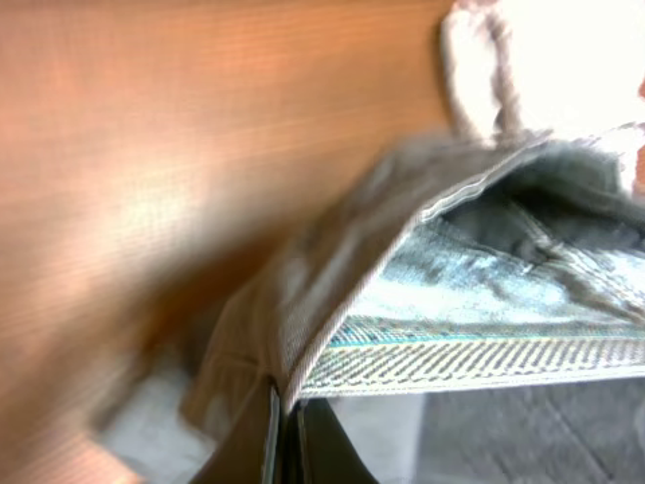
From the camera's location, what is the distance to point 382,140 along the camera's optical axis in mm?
456

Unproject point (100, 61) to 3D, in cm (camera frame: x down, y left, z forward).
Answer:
(-14.1, 17.4, 32.7)

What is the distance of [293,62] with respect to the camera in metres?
0.414

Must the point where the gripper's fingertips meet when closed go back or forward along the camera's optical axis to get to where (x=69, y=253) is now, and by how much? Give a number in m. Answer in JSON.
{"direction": "forward", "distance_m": 0.208}

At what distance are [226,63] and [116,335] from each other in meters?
0.246

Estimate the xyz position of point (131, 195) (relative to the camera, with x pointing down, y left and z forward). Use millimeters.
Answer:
(-36, 149, 329)

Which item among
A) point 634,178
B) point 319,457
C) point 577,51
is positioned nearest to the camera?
point 319,457

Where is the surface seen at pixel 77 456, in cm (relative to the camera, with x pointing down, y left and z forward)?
(15.1, 17.3, 29.2)

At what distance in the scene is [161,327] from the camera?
33.0 centimetres

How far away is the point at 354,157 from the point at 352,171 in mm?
14

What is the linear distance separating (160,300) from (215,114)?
0.163 meters

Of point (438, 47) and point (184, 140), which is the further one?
point (438, 47)

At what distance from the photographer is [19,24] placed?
0.301 metres

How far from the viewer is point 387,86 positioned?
1.535 ft

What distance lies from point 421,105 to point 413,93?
0.016 m

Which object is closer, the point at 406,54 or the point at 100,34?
the point at 100,34

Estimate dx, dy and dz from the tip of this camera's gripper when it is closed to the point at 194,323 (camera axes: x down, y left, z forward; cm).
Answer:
(3.1, 9.5, 24.8)

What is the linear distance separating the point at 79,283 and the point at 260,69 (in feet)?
0.789

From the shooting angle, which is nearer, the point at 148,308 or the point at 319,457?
the point at 319,457

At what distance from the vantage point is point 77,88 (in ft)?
1.039

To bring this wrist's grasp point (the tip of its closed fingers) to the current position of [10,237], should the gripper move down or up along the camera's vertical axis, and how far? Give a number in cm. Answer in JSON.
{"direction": "up", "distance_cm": 3.7}

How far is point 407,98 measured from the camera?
480mm

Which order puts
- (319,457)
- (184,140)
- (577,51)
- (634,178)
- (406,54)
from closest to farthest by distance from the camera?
1. (319,457)
2. (184,140)
3. (406,54)
4. (577,51)
5. (634,178)

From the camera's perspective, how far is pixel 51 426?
28.7 cm

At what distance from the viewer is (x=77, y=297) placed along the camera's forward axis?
30.3cm

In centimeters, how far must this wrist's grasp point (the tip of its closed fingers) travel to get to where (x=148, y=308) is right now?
26.4

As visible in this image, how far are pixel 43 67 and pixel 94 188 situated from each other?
0.096 metres
